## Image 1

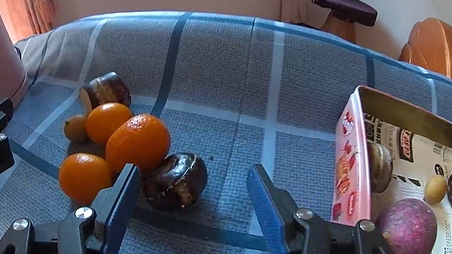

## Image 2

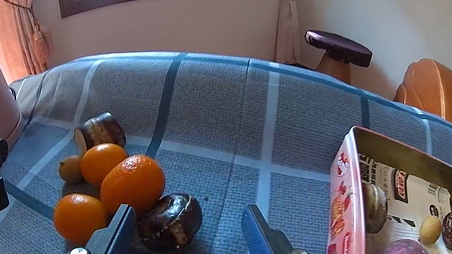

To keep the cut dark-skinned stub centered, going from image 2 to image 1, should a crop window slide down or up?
up
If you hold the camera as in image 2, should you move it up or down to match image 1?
down
